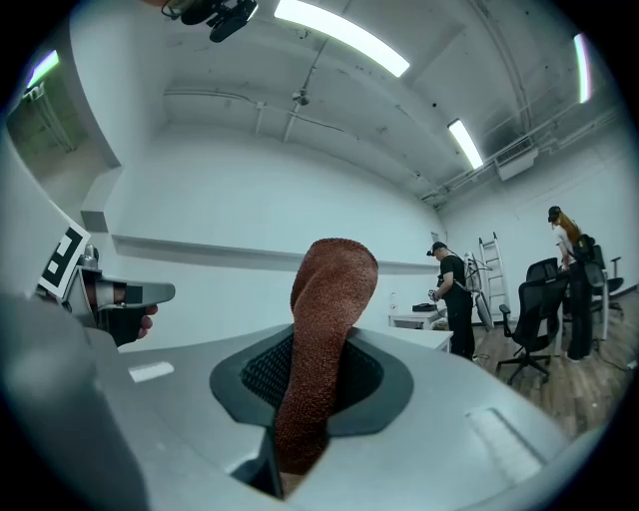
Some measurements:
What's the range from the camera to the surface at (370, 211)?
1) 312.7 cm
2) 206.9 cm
2) 206.9 cm
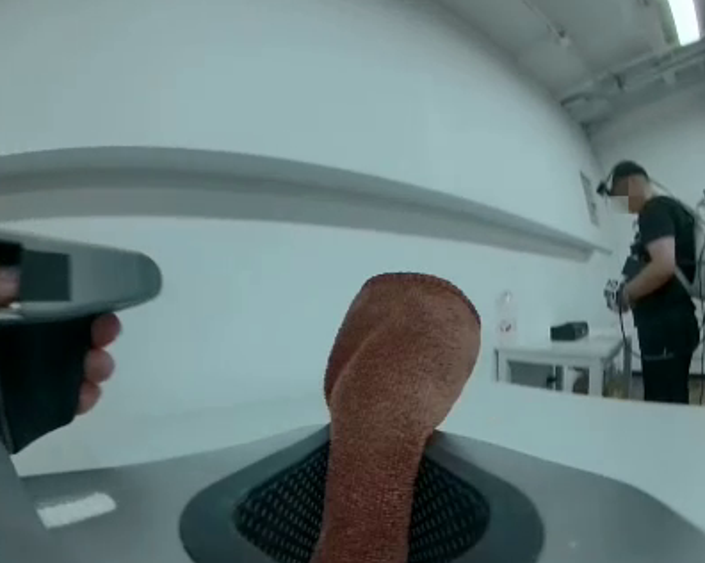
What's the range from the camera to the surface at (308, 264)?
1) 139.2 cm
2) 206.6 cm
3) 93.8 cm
3) 93.8 cm
